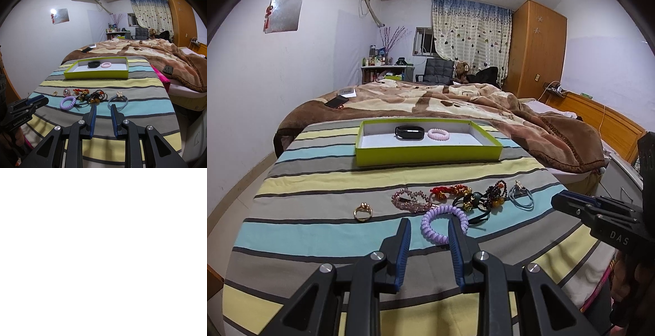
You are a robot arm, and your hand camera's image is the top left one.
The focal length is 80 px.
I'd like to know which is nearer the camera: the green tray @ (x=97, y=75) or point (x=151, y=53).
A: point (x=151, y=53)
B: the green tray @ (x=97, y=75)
B
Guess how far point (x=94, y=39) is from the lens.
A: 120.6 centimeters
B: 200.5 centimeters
B
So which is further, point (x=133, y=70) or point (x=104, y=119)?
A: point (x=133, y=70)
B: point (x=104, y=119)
A
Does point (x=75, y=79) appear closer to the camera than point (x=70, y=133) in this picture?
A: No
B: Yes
A
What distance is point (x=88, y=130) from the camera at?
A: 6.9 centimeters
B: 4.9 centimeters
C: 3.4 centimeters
A
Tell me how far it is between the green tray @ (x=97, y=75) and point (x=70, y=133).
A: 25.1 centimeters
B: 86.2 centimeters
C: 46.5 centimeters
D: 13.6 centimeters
A
